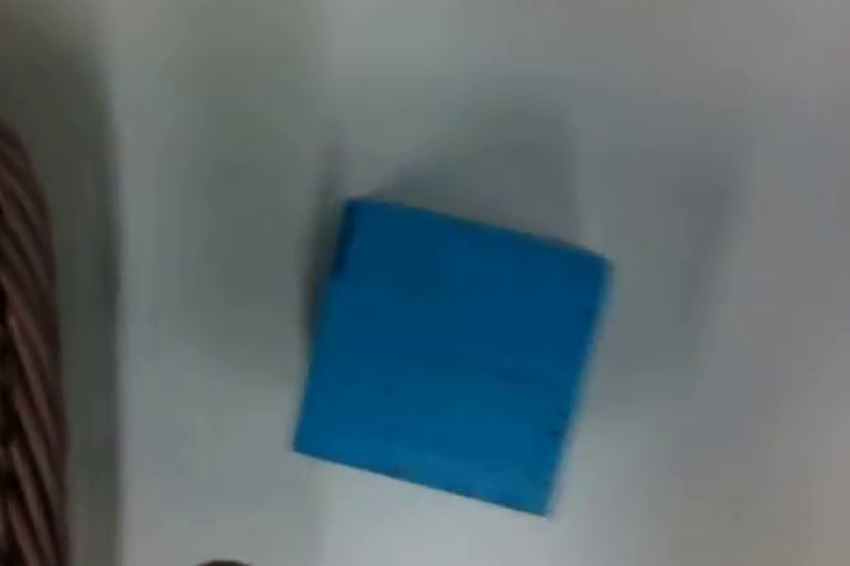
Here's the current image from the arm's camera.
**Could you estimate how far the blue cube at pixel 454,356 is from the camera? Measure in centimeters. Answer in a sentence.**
The z-distance from the camera to the blue cube at pixel 454,356 is 20.8 centimeters.

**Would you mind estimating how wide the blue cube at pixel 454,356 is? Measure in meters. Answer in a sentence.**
A gripper closing on the blue cube at pixel 454,356 needs an opening of about 0.051 meters.

